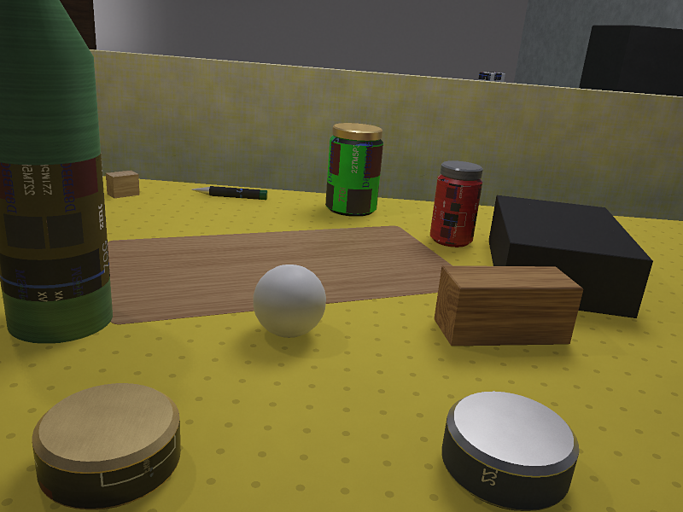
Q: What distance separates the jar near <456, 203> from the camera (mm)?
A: 782
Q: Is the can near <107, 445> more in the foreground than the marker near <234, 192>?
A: yes
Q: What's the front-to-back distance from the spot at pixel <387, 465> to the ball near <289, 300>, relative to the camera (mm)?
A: 112
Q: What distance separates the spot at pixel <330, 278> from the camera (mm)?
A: 678
